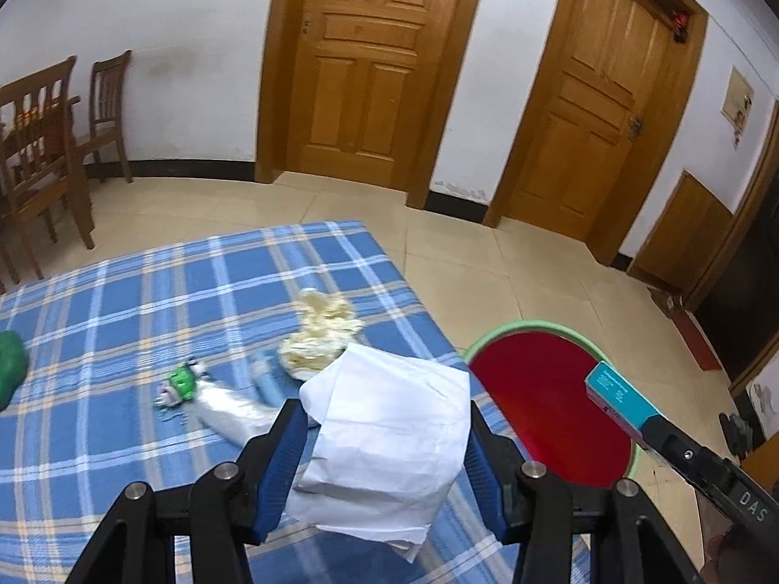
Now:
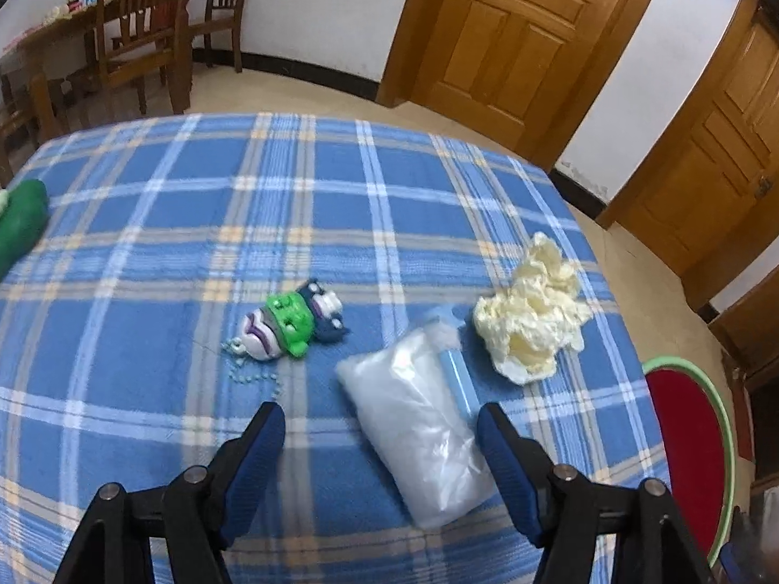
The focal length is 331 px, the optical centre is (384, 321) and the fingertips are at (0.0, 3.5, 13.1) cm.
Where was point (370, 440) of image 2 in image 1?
[225, 436]
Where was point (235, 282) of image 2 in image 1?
[153, 370]
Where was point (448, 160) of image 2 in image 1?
[274, 248]
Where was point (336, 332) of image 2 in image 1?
[206, 382]
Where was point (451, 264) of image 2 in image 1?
[273, 323]
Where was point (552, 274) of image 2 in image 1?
[327, 309]
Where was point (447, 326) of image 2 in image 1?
[259, 362]
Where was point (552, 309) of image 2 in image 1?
[326, 331]
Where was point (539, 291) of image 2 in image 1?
[309, 324]
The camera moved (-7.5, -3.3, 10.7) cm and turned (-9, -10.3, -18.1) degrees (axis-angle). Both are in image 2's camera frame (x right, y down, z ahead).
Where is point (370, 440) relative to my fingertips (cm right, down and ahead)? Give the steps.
Match in image 1: (225, 436)
Lens distortion: significant, but it mostly cancels in the depth
With the camera's turn undone = (225, 436) rotated by (9, 10.3, 18.1) degrees = (279, 335)
Disparity in y = 335 - 440 = -105 px
Pixels from centre = 335 - 321 = 14 px
Depth = (focal length × move down - pixels from centre × move ahead) / disparity = (331 × (-3.3) - 14 × 10.7) / (-105) = (-1092.3 - 149.8) / (-105) = -1242.1 / (-105) = 11.8 cm
Right of the camera ≈ -0.5 cm
Down from the camera ≈ 4.4 cm
From the fingertips = (right, down, depth) - fingertips = (-0.5, 4.4, 11.8) - (0.0, 3.5, 13.1) = (-0.5, 0.9, -1.3) cm
Between the fingers? yes
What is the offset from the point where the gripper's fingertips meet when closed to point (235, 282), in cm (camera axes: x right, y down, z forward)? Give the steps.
Match in image 1: (153, 370)
Lens distortion: too large to triangulate
Depth by eye ≈ 14.7 cm
Right of the camera ≈ -7.2 cm
Down from the camera ≈ -1.9 cm
From the fingertips = (right, down, depth) - fingertips = (-7.2, -1.9, 14.7) - (0.0, 3.5, 13.1) = (-7.2, -5.4, 1.6) cm
Between the fingers? no
